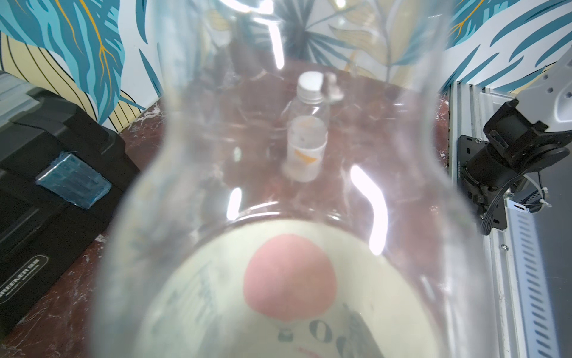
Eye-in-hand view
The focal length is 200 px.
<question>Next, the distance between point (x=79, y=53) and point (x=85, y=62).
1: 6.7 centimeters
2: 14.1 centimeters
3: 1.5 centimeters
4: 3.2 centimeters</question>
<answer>3</answer>
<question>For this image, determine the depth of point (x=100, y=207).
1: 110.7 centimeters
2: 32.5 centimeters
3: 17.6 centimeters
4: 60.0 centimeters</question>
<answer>2</answer>
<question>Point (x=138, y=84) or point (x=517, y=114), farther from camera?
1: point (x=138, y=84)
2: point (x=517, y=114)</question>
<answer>1</answer>
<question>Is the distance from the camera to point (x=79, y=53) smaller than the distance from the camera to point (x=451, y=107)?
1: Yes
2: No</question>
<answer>1</answer>
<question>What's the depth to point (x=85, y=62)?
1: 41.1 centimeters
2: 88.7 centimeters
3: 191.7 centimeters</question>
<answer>1</answer>
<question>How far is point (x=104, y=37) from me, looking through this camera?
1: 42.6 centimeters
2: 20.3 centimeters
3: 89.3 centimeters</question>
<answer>1</answer>
